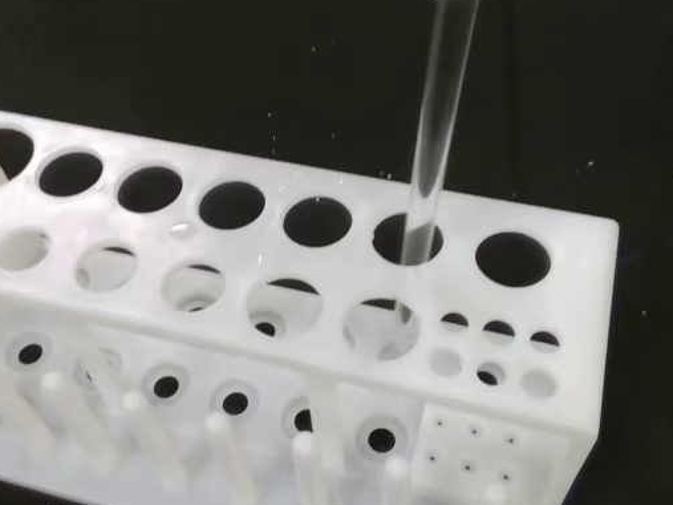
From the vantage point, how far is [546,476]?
0.272 m

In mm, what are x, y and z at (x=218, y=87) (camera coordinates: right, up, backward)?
(-61, 86, -419)

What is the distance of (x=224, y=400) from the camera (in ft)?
1.031

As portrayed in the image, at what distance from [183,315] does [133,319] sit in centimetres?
1.5

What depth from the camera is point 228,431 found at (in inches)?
9.55

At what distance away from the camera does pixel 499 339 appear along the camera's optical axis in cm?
23.2

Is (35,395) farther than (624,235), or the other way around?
(624,235)

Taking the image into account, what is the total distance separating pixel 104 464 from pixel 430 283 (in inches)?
5.68

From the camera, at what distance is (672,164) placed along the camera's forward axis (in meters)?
0.378

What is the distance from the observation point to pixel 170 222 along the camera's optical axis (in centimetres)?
25.5

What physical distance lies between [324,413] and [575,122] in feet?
0.708

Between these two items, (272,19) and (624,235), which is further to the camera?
(272,19)

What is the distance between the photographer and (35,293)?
0.789ft

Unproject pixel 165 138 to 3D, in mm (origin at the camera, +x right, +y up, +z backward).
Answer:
(-85, 56, -400)

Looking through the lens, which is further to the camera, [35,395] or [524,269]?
[524,269]

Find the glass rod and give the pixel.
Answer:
[433,142]

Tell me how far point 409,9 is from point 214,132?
133 mm

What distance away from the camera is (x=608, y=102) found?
1.315ft
